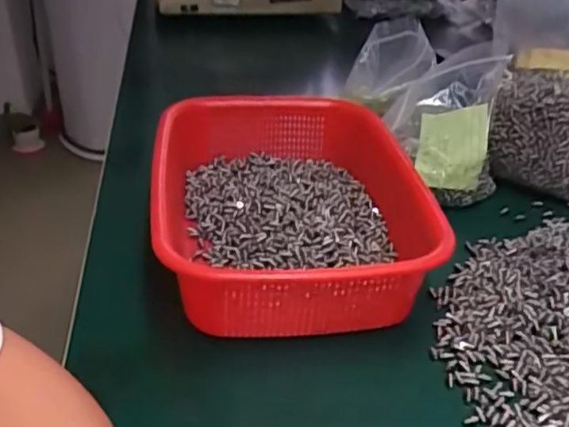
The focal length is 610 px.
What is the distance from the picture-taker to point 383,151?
0.52 meters

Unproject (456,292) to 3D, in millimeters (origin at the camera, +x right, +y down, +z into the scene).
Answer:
(132, 60, 469)

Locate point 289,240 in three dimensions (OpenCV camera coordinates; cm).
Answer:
(0.4, 2.1, 47.2)

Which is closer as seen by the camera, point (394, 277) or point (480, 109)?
point (394, 277)

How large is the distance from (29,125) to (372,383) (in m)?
1.92

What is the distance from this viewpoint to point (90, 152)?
1976mm

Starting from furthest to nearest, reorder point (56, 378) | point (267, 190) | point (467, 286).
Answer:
point (267, 190) → point (467, 286) → point (56, 378)

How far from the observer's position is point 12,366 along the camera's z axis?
1.024 feet

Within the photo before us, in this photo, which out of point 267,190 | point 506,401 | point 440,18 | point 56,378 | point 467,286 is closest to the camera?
point 56,378

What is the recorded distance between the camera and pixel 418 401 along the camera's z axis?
380 mm

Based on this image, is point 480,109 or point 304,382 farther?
point 480,109

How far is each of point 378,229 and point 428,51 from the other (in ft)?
0.73

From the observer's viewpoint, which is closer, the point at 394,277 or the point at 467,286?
the point at 394,277

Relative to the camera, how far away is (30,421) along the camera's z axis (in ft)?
0.94

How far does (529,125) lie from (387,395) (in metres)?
0.31

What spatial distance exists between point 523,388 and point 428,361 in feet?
0.20

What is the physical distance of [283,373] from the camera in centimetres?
40.1

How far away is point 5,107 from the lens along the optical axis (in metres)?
2.05

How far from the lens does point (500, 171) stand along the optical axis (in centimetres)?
60.0

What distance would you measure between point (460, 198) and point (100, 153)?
5.224 feet

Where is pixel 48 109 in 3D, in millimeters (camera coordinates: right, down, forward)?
(-811, -359, 2122)

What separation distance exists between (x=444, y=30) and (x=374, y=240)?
734 millimetres

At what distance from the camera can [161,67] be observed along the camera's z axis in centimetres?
112.0
